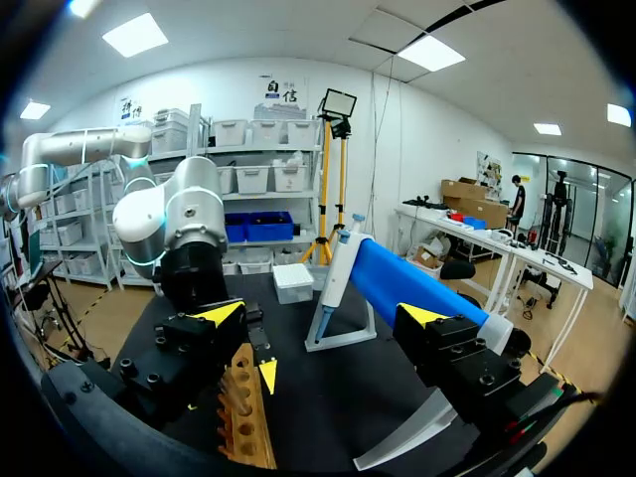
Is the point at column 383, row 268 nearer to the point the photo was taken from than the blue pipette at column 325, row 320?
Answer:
yep
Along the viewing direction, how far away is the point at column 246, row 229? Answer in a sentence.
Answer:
Along the camera's viewing axis, the point at column 246, row 229 is 172.8 centimetres out.
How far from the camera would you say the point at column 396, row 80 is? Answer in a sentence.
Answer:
Judging by eye, the point at column 396, row 80 is 230.5 centimetres from the camera.
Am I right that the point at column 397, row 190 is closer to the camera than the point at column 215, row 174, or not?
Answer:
nope
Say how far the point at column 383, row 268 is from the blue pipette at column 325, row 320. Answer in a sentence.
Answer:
Going straight from the point at column 383, row 268 to the blue pipette at column 325, row 320 covers 14.4 centimetres.
